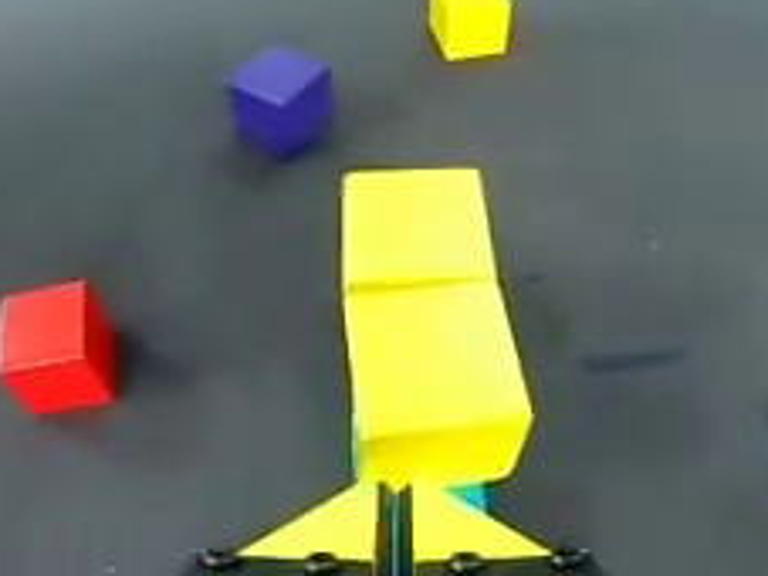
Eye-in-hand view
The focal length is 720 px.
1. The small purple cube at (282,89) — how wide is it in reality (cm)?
4.0
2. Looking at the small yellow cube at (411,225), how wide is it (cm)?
3.0
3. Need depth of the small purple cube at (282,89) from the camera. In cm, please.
27.1
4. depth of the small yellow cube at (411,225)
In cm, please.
14.7
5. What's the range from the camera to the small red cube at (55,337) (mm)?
196
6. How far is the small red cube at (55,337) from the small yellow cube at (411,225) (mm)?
124
